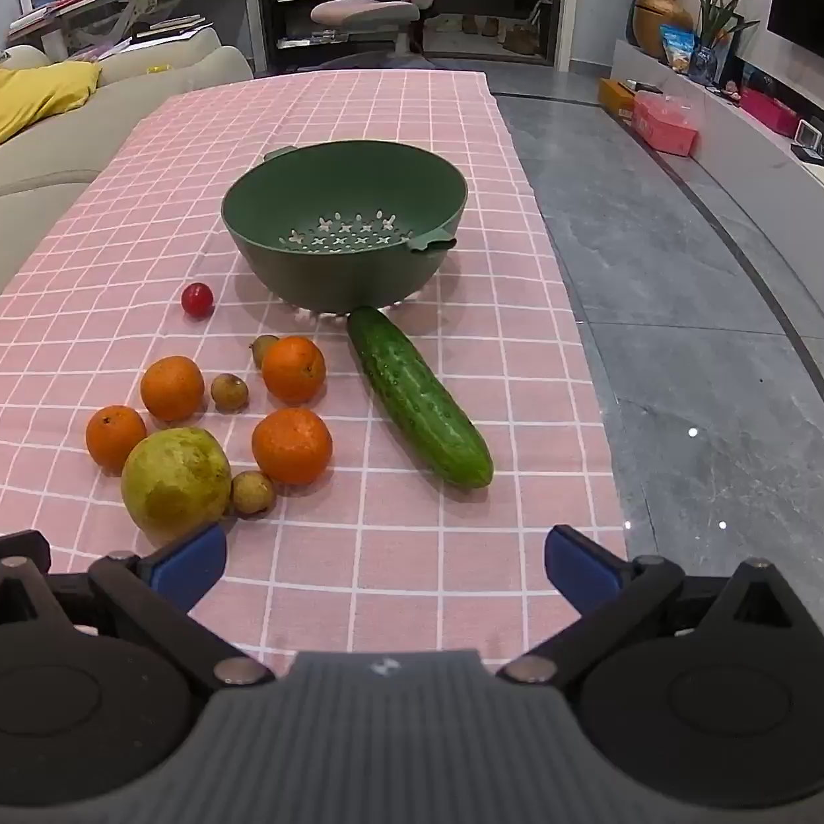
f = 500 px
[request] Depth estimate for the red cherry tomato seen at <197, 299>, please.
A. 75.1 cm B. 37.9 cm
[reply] B
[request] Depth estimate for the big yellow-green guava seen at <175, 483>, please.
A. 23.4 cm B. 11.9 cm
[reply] A
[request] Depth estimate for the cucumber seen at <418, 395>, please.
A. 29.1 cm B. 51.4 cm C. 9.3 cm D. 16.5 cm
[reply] A
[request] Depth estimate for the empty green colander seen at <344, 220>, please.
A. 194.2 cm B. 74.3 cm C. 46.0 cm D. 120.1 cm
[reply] C
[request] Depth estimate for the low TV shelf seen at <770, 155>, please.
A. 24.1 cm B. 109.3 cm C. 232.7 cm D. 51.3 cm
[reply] B
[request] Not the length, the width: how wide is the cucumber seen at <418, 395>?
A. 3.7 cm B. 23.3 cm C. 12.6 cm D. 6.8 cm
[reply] A
